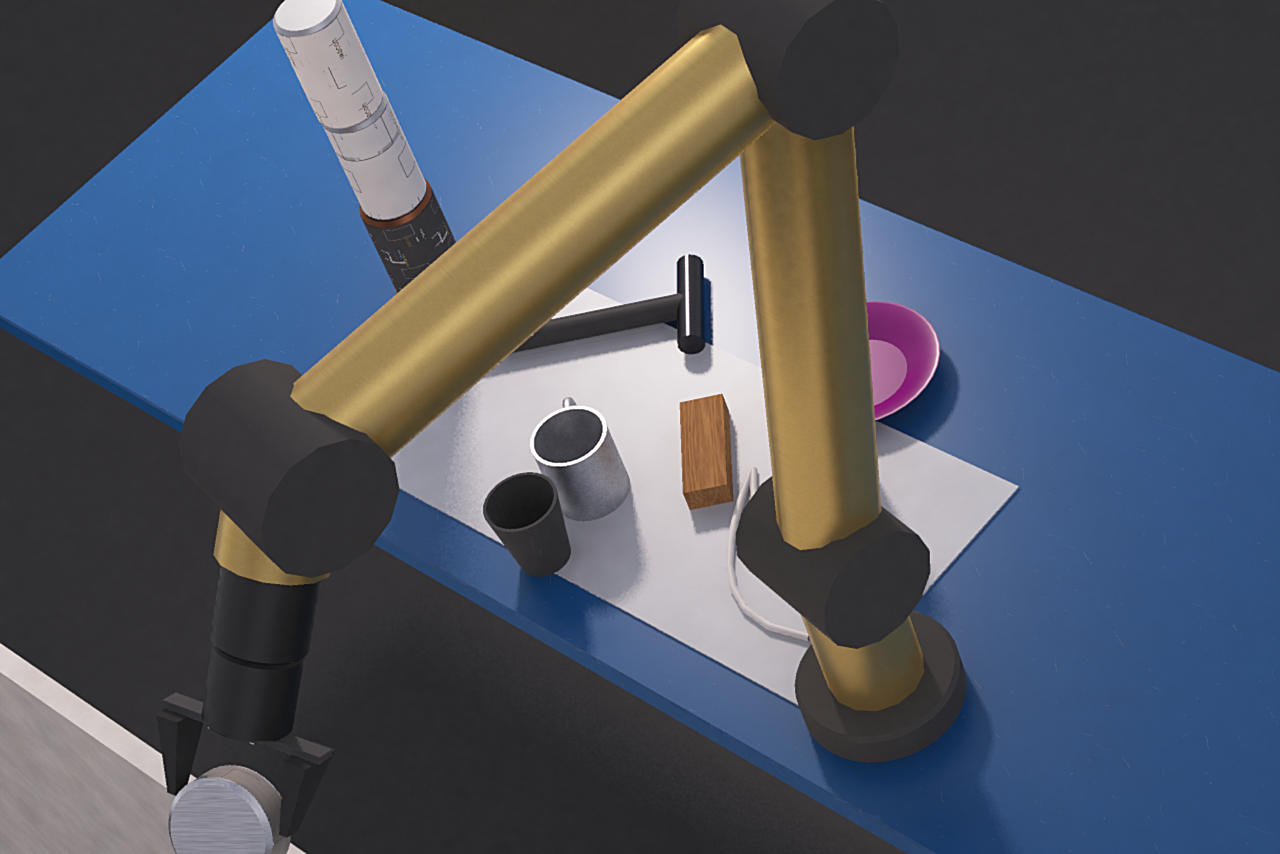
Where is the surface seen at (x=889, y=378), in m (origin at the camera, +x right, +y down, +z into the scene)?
(0.229, -0.044, 2.824)

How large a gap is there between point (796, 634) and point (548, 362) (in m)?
0.460

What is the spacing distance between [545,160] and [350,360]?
1.120 metres

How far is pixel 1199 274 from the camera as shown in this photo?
3.987 meters

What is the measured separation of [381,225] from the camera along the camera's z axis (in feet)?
9.690

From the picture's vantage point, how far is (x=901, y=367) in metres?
2.829

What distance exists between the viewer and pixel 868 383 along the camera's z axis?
2322 mm

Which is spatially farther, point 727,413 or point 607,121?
point 727,413

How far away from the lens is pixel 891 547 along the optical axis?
239.6 centimetres

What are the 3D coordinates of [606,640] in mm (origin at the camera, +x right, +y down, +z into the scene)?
(-30, 188, 2716)

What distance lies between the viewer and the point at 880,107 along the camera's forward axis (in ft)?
14.367

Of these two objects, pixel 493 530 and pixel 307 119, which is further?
pixel 307 119

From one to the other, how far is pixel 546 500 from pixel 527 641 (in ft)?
3.697

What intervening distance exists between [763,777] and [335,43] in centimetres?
121.3

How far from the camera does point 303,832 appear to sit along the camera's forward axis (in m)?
3.780

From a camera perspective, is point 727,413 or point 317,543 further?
point 727,413

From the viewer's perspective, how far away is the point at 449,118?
128.68 inches

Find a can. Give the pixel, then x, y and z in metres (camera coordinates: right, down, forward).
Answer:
(328, 61), at (-0.283, -0.333, 2.803)
